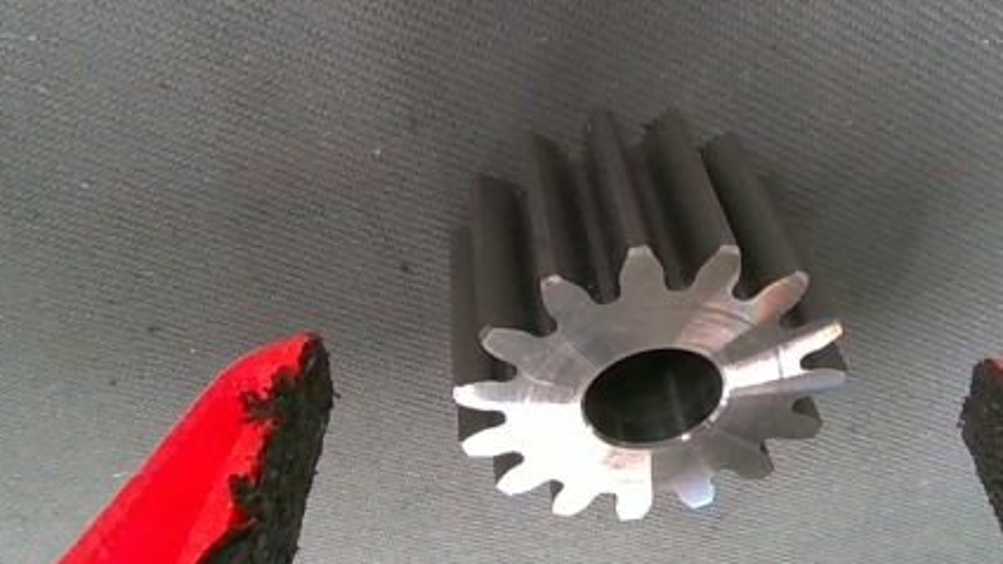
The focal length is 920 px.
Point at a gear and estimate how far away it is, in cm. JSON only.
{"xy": [636, 343], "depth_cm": 9.0}
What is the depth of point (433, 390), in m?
0.13
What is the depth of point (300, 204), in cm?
10.7
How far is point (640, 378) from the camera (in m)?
0.10
